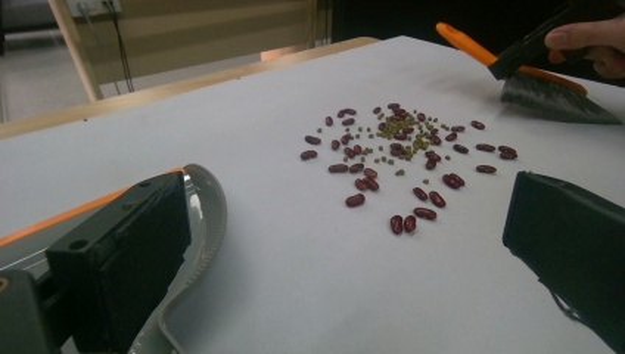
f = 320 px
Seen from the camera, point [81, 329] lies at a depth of 6 centimeters.
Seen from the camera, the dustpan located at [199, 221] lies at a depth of 23 centimeters.
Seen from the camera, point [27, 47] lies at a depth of 290 centimeters.
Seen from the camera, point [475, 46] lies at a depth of 40 centimeters.
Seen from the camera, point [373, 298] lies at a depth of 19 centimeters.
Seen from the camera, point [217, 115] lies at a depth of 38 centimeters.
